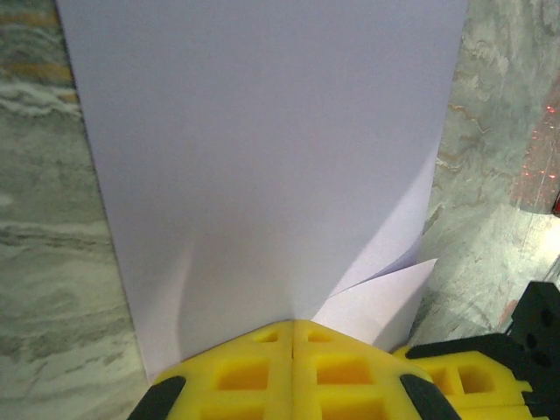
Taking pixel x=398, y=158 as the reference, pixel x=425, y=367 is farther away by 0.02 meters.
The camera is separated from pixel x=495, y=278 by 0.25 meters.
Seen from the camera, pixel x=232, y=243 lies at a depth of 0.07 meters.
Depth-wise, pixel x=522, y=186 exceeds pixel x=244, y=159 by 0.16 meters.
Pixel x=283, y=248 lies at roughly 0.08 meters from the camera.
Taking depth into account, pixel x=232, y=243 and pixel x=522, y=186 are 0.23 meters apart.
